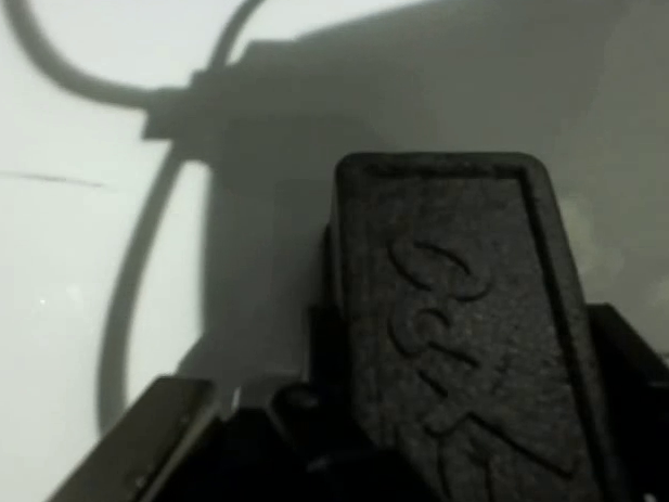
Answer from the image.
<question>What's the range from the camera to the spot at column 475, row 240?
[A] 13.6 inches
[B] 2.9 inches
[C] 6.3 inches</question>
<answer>[C]</answer>
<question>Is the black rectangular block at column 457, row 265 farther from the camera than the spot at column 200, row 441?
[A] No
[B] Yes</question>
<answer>[B]</answer>
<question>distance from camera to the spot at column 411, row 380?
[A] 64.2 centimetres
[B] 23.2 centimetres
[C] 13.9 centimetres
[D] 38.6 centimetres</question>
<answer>[C]</answer>
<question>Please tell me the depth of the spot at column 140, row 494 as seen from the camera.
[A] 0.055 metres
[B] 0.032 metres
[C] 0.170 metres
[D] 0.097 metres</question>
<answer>[D]</answer>
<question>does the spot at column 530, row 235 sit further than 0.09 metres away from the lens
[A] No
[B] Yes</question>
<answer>[B]</answer>
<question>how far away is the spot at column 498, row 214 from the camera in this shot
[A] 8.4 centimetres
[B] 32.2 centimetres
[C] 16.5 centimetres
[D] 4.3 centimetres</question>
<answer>[C]</answer>
